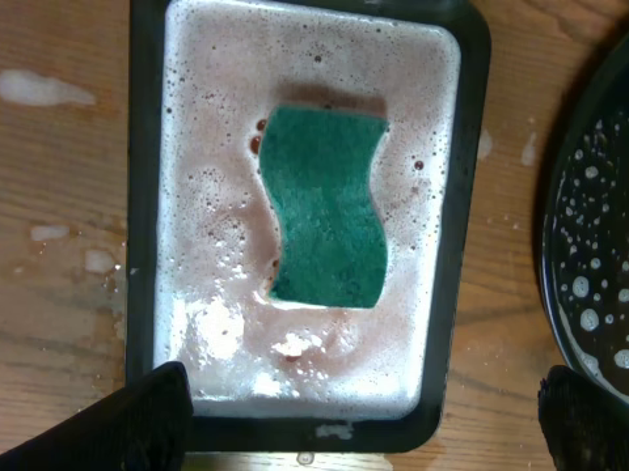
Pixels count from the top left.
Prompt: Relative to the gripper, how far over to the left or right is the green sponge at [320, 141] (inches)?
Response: 1 left

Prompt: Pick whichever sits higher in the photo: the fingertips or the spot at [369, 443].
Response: the fingertips

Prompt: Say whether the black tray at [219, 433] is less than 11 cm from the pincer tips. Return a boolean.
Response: false

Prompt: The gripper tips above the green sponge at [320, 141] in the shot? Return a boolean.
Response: false

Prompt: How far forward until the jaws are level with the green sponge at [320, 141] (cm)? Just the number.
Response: 17

